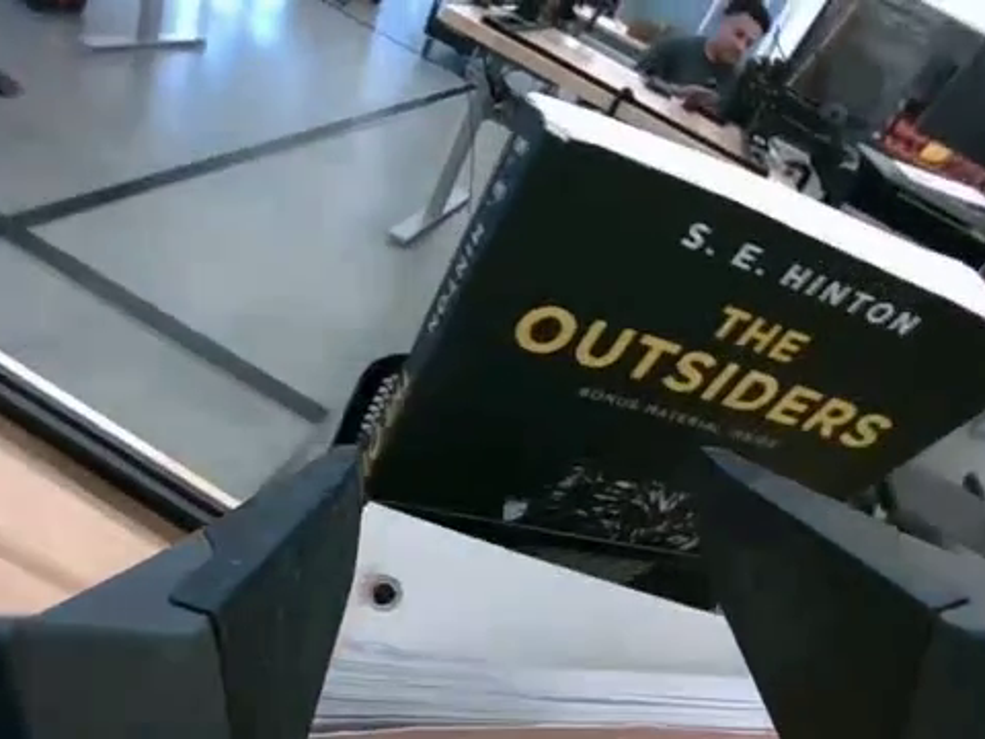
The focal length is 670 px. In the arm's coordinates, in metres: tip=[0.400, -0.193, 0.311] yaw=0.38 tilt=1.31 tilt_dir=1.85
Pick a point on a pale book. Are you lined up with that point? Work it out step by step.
Pale book: pixel (538, 637)
Spot straight below the gripper: (444, 647)
Offset right in the image ≈ 0.020 m
Offset up in the image ≈ 0.005 m
Image right, in the arm's axes = (cos(yaw), sin(yaw)) = (cos(0.38), sin(0.38)) = (0.929, 0.371)
Image up, in the arm's axes = (-sin(yaw), cos(yaw)) = (-0.371, 0.929)
Move = offset right * image right + offset up * image up = 0.020 * (0.929, 0.371) + 0.005 * (-0.371, 0.929) = (0.017, 0.012) m
New position = tip + move = (0.400, -0.193) + (0.017, 0.012) = (0.417, -0.181) m
Length of the move = sqrt(0.017^2 + 0.012^2) = 0.021 m
Lined up (within 0.02 m)? 0.021 >= 0.02, so no
